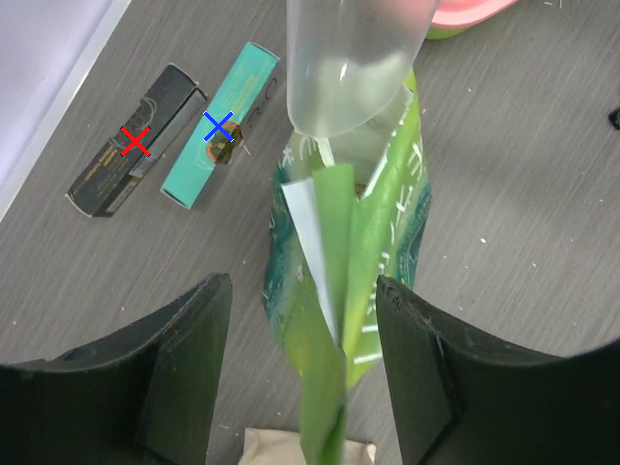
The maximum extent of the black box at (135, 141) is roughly 18.8cm.
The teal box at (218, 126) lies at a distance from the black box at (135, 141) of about 9.2cm.
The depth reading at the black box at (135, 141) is 41.0cm.
